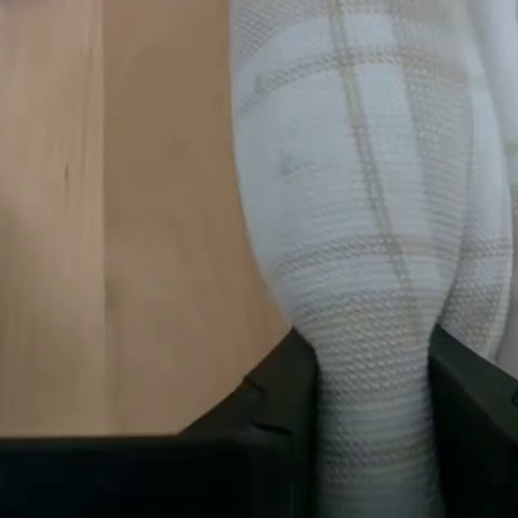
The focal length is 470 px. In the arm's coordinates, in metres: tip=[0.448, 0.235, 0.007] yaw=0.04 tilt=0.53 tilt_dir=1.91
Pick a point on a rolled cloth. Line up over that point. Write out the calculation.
Rolled cloth: at (369, 288)
Spot straight below the gripper: (372, 342)
Gap right in the picture ≈ 0.001 m
Gap up in the picture ≈ 0.010 m
Picture right, in the arm's axes = (cos(yaw), sin(yaw)) = (cos(0.04), sin(0.04)) = (0.999, 0.040)
Picture up, in the arm's axes = (-sin(yaw), cos(yaw)) = (-0.040, 0.999)
Move = gap right · picture right + gap up · picture up = 0.001 · (0.999, 0.040) + 0.010 · (-0.040, 0.999) = (0.001, 0.010) m
Target = tip + move = (0.448, 0.235) + (0.001, 0.010) = (0.449, 0.245) m
Distance to move = √(0.001² + 0.010²) = 0.010 m
Already lined up (within 0.02 m)? 0.010 < 0.02, so yes
